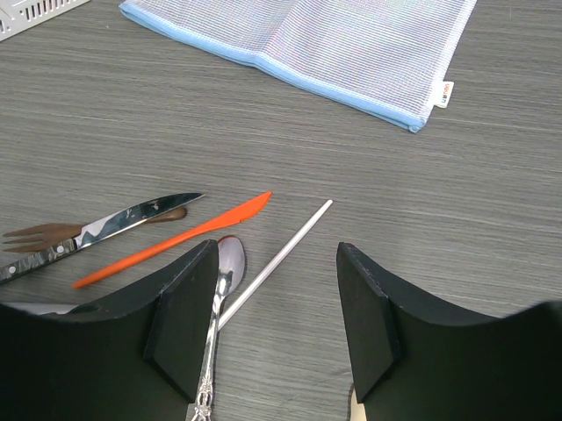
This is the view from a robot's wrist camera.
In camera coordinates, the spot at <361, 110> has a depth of 315 millimeters.
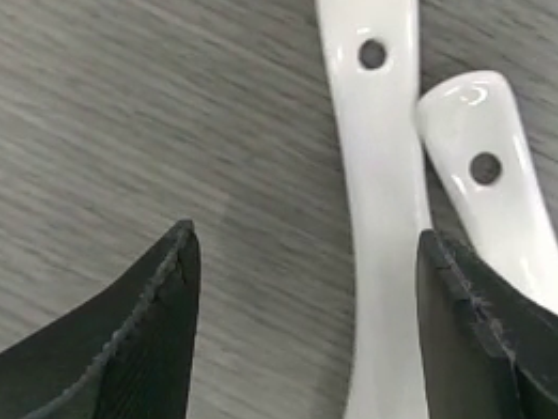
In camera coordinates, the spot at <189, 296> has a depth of 144 millimeters.
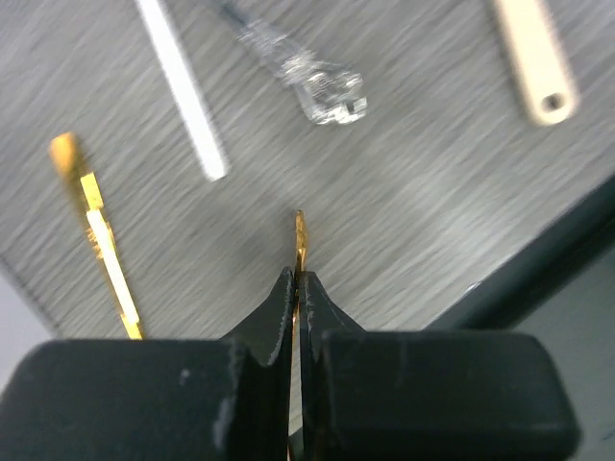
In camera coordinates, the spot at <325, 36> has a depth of 140 millimeters.
